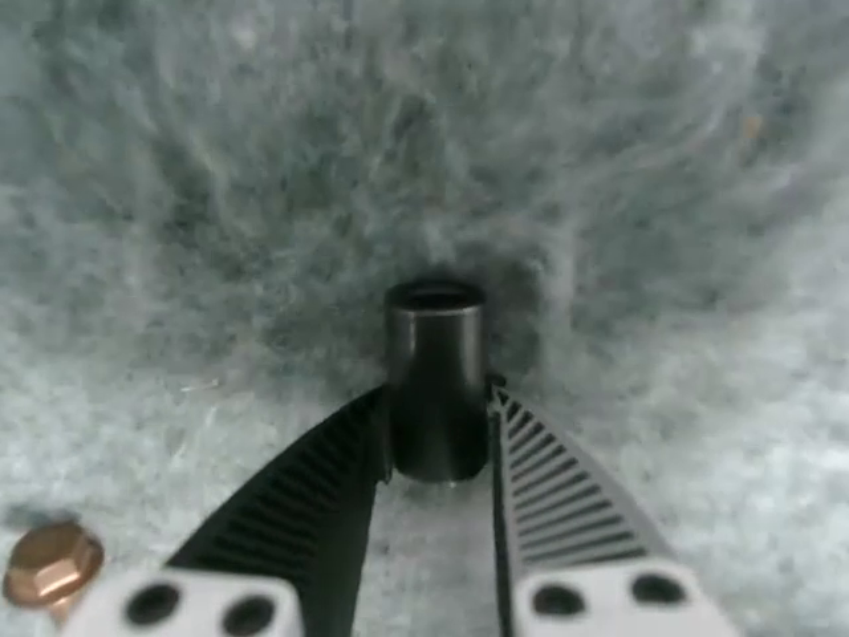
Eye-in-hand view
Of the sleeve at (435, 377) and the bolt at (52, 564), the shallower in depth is the sleeve.
